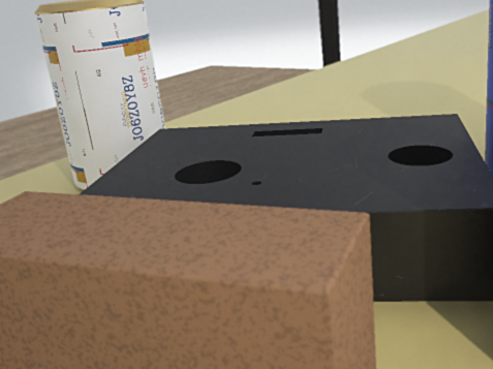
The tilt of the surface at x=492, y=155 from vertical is 0 deg.
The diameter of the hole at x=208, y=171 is 3.3cm.
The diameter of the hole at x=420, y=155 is 3.1cm.
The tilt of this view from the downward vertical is 69 deg.
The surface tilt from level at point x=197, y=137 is 0 deg.
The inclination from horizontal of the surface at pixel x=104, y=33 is 90 deg.
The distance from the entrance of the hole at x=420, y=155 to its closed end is 1.0cm.
